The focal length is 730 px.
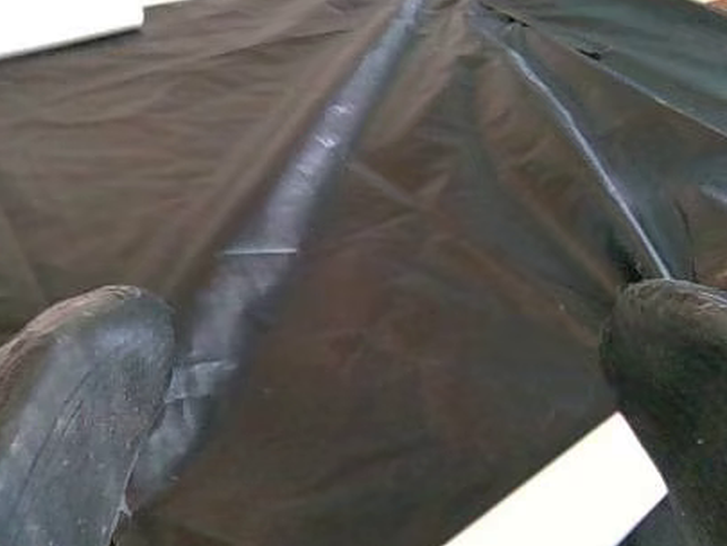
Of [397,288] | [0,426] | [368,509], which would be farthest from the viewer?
[397,288]

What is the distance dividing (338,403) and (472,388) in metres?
0.050

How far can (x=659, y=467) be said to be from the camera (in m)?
0.091

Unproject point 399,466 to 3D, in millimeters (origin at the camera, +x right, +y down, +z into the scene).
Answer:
(12, 64, 244)

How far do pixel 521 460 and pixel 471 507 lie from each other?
26 millimetres

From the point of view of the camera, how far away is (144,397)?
0.089 m

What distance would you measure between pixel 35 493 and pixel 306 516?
179 millimetres

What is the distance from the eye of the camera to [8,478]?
5.9cm

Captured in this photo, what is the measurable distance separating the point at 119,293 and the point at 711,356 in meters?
0.068

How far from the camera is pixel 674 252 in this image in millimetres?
334

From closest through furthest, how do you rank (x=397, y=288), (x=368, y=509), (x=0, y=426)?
(x=0, y=426) → (x=368, y=509) → (x=397, y=288)

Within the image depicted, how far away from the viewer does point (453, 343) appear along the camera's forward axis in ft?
0.961

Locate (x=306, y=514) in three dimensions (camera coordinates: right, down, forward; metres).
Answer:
(-0.018, 0.077, 0.231)

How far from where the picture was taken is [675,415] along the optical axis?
0.283ft

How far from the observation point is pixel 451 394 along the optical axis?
27.0 cm

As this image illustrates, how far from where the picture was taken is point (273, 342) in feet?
0.972

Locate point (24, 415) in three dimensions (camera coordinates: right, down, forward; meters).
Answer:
(-0.030, 0.013, 0.063)

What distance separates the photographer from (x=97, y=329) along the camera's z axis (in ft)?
0.257

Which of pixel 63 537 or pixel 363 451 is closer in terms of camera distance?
pixel 63 537

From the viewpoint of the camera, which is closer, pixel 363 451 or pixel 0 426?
pixel 0 426

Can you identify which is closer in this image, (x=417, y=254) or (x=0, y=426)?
(x=0, y=426)

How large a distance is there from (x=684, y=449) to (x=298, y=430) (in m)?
0.186

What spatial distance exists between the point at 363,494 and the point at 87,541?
172 mm
